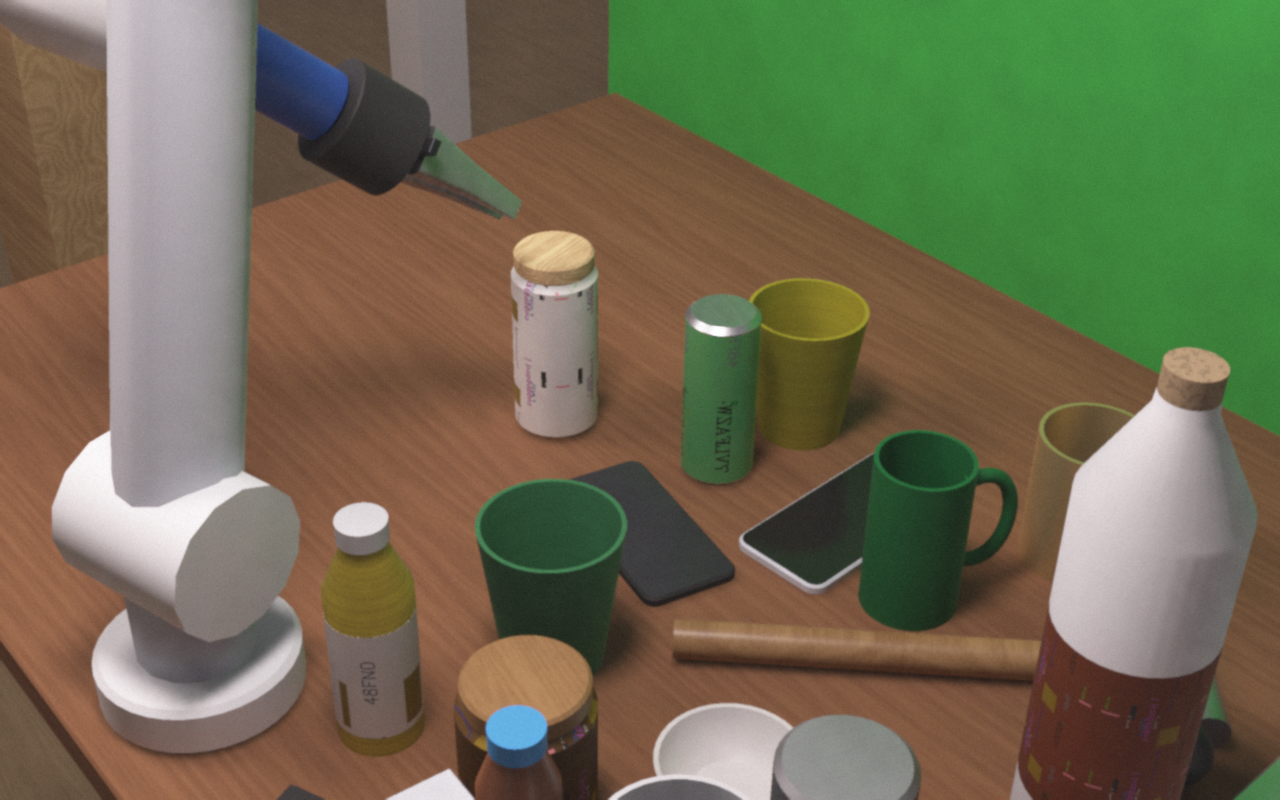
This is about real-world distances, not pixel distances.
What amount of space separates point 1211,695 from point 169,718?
61.5cm

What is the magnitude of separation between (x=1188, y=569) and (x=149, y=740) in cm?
59.0

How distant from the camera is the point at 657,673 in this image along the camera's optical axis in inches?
41.15

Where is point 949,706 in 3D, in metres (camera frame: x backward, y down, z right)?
(-1.025, 0.188, 0.190)

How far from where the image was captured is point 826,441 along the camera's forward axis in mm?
1247

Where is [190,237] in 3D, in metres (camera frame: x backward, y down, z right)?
(-0.853, -0.083, -0.230)

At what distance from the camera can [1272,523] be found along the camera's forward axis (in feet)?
3.873

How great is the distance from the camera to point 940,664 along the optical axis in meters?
1.032

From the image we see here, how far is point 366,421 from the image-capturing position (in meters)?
1.269

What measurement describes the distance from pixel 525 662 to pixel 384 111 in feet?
1.164

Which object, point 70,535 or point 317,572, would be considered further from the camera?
point 317,572

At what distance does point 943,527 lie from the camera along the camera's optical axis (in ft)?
3.395

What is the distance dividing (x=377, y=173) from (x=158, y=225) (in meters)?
0.216

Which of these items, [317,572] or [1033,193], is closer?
[317,572]

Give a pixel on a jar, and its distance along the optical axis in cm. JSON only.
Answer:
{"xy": [539, 688], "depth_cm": 88.8}

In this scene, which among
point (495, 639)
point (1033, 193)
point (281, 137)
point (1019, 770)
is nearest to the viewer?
point (1019, 770)

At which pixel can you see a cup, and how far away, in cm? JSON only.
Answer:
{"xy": [807, 366], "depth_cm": 119.2}

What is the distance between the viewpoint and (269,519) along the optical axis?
37.34 inches

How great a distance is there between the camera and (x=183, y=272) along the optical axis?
2.823 feet
